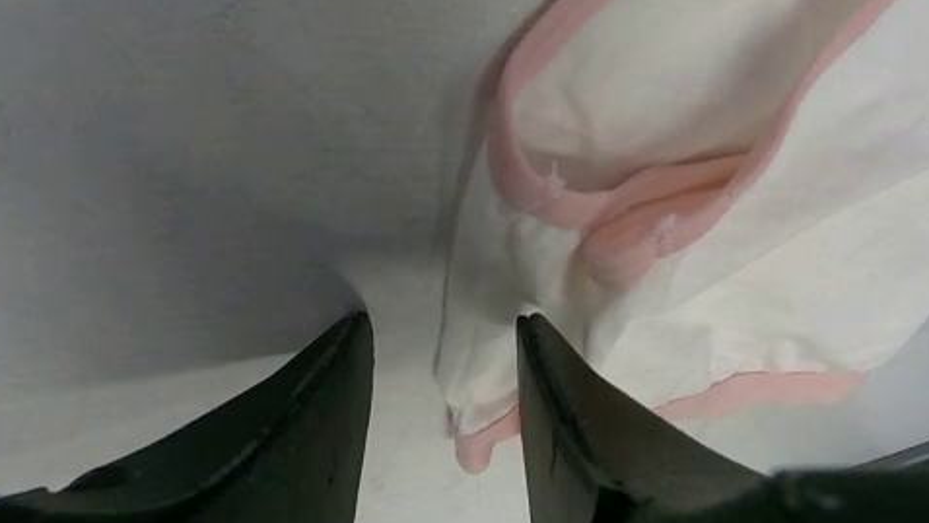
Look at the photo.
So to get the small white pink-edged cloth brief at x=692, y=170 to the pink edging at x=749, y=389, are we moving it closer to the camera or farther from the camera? Farther
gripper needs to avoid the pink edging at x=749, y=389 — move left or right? Left
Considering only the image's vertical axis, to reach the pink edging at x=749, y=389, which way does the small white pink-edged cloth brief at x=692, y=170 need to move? Down
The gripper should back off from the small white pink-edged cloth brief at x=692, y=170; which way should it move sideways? Left
